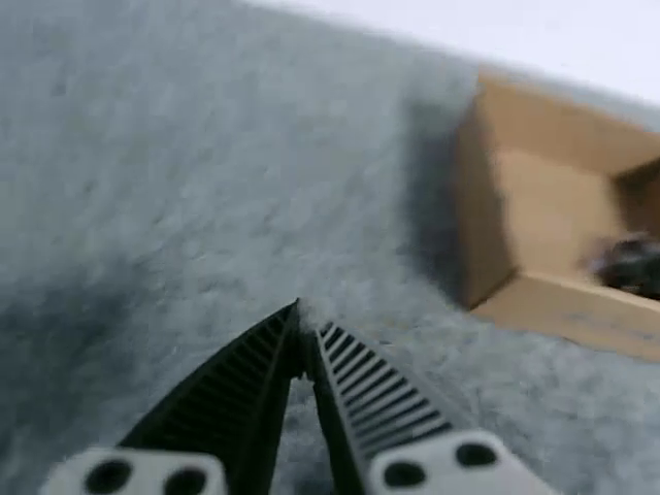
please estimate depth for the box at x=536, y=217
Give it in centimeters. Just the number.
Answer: 31.1
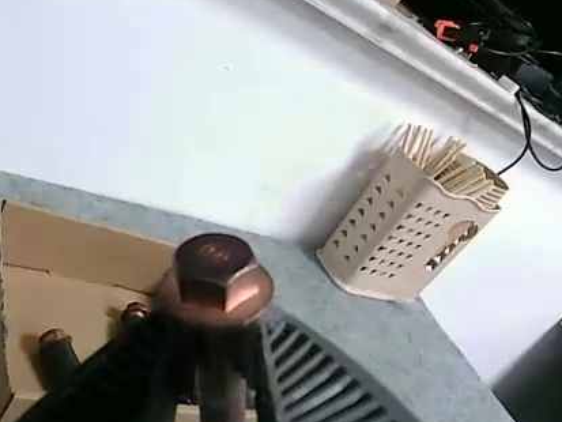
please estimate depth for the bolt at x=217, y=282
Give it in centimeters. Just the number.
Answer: 11.4
